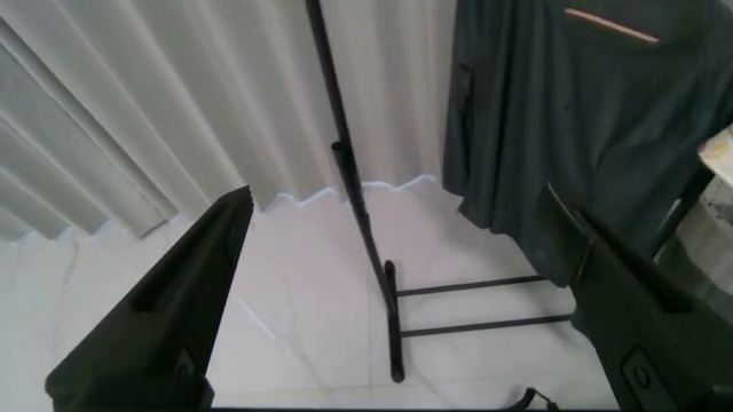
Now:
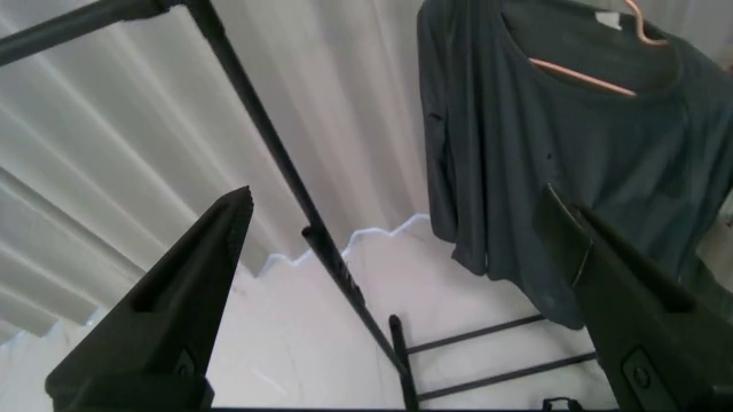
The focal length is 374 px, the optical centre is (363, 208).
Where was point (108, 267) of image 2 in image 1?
[124, 179]
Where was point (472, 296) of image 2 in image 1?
[466, 254]
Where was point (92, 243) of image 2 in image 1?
[113, 152]
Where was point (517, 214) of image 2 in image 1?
[528, 159]
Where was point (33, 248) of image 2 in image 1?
[57, 148]
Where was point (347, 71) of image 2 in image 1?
[385, 17]
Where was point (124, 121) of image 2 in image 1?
[164, 32]
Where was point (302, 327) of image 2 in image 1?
[302, 262]
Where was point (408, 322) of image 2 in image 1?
[402, 269]
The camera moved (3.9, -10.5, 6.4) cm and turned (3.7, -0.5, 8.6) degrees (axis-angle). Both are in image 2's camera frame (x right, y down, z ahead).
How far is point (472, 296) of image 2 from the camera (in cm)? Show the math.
Match in image 1: (466, 254)
Lens distortion: small
Without the rotation = (466, 254) rotated by (-3.7, 0.5, -8.6) degrees = (478, 262)
Disparity in y = 262 - 296 = -34 px
Pixels from centre = 262 - 208 = 54 px
Depth = (focal length · move down - pixels from centre · move ahead) / disparity = (374 · (-10.5) - 54 · 6.4) / (-34) = (-3927 - 345.6) / (-34) = -4272.6 / (-34) = 125.7 cm
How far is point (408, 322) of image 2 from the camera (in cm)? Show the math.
Match in image 1: (402, 269)
Lens distortion: small
Without the rotation = (402, 269) rotated by (-3.7, 0.5, -8.6) degrees = (416, 287)
Disparity in y = 287 - 322 = -35 px
Pixels from centre = 287 - 208 = 79 px
Depth = (focal length · move down - pixels from centre · move ahead) / disparity = (374 · (-10.5) - 79 · 6.4) / (-35) = (-3927 - 505.6) / (-35) = -4432.6 / (-35) = 126.6 cm
